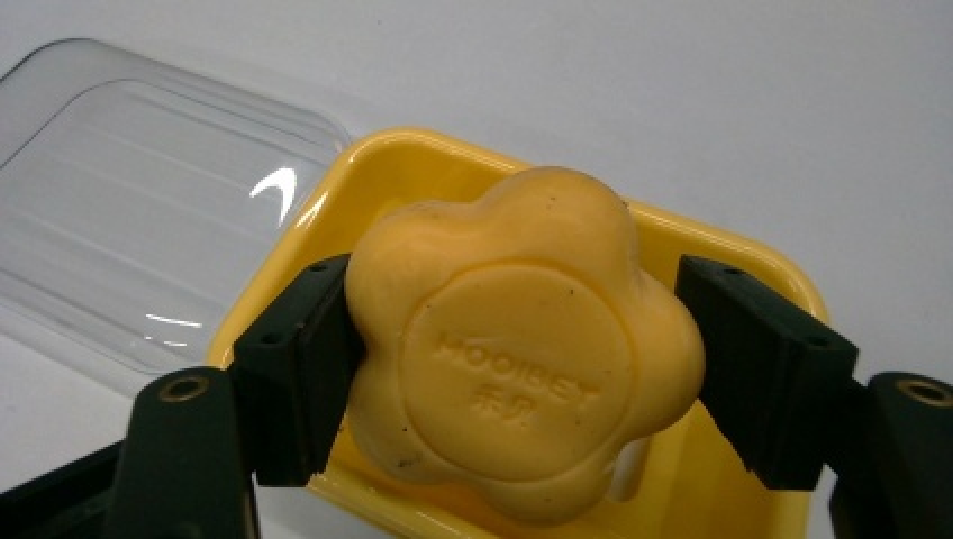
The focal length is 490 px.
- estimated width of the yellow flower-shaped soap bar at [533, 364]: 2.2 inches.
